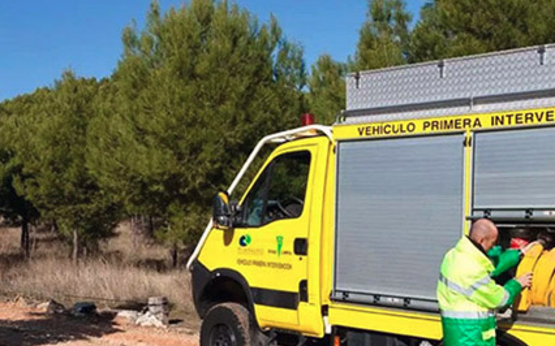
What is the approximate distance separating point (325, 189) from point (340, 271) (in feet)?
2.84

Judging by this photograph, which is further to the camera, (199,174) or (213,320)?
(199,174)

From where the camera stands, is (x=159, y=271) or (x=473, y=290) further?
(x=159, y=271)

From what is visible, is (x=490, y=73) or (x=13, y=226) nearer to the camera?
(x=490, y=73)

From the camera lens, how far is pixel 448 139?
26.4ft

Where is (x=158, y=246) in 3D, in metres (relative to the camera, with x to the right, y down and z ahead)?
(-3.88, 2.40, 29.81)

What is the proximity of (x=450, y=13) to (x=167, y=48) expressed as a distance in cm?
771

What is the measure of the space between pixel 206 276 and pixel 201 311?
474 mm

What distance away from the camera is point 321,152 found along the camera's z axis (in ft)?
30.8

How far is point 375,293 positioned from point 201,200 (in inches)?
463

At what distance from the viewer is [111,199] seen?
72.8 feet

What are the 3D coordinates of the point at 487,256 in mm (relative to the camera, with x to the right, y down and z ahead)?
(1691, 675, 7305)

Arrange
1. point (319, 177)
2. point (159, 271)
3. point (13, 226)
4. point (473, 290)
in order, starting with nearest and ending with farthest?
point (473, 290), point (319, 177), point (159, 271), point (13, 226)

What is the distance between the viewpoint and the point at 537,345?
717 centimetres

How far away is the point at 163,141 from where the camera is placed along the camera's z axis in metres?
19.5

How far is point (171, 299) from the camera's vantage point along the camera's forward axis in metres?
18.1

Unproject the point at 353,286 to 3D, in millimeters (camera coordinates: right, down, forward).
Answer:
(738, 1103, 8809)

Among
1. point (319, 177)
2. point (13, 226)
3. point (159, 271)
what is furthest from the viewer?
point (13, 226)

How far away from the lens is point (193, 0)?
66.5 feet

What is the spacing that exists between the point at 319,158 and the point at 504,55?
2332 millimetres

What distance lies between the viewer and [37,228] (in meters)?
38.4

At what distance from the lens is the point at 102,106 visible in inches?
950

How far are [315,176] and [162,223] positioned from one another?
15.0 metres
